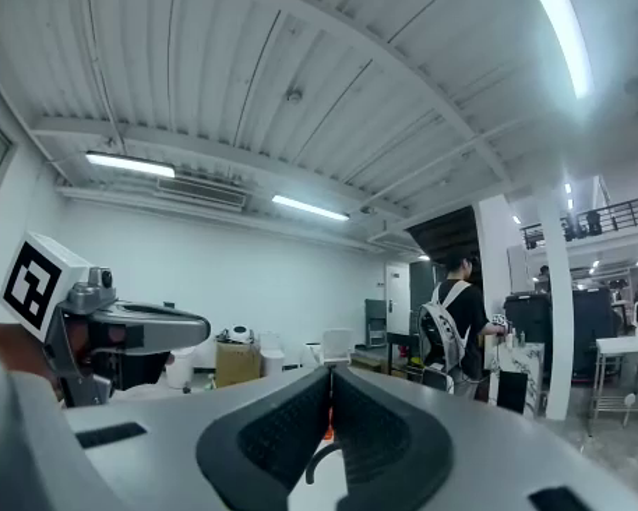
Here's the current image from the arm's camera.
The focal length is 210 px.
is the point at x=285, y=265 nearer to camera compared to the point at x=398, y=275
Yes
Could you estimate how far the point at x=289, y=148 is from the camera?
Approx. 7.5 feet
Are the camera and the point at x=406, y=310 separated by more than 8 feet?
Yes
I want the one farther from the camera, the point at x=158, y=263 or the point at x=307, y=292.
The point at x=307, y=292
Tell me if the point at x=254, y=136 is nearer to the camera than 10 feet.
Yes
Let me check the distance from the point at x=398, y=275 to the point at x=289, y=148.
Approx. 13.8 feet
